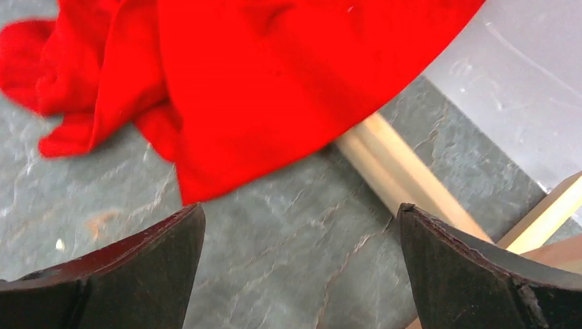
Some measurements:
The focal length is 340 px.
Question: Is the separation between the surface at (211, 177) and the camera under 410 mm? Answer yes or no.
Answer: Yes.

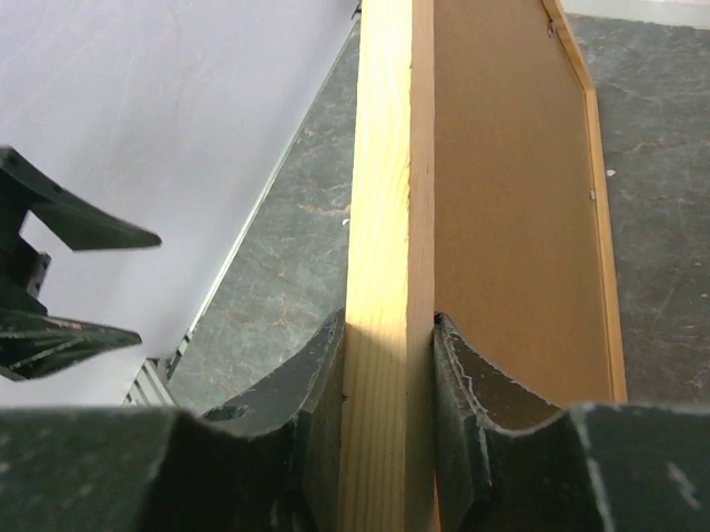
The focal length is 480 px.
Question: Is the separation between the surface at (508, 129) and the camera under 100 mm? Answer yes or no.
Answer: No.

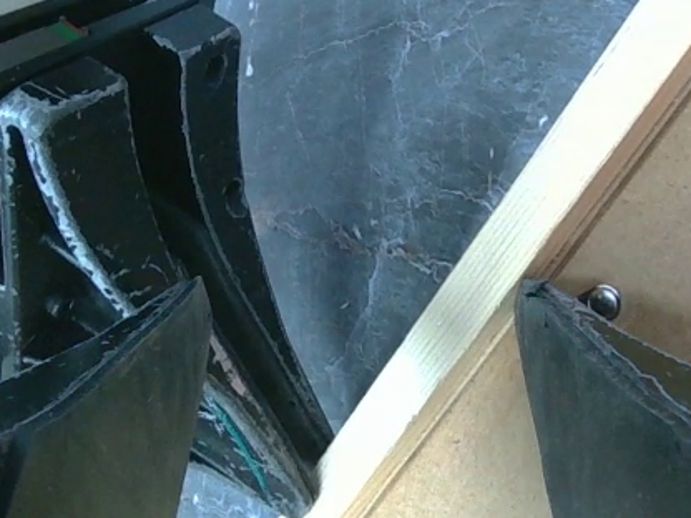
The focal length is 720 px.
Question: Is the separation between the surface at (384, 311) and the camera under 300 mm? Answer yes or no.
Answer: Yes.

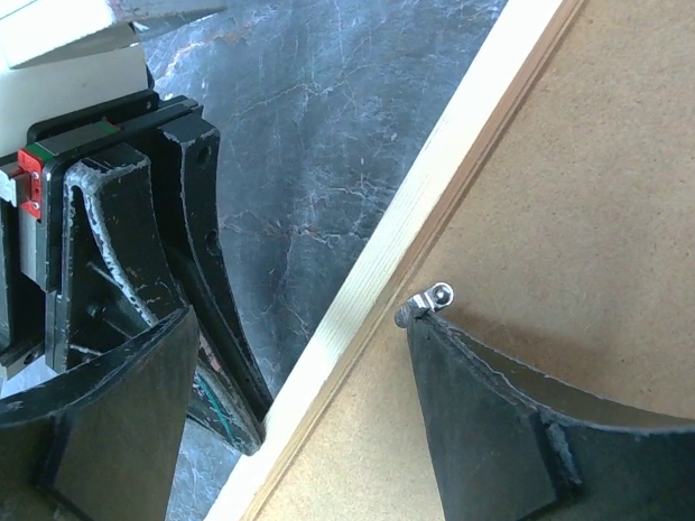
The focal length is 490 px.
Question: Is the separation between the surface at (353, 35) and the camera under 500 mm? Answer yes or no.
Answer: Yes.

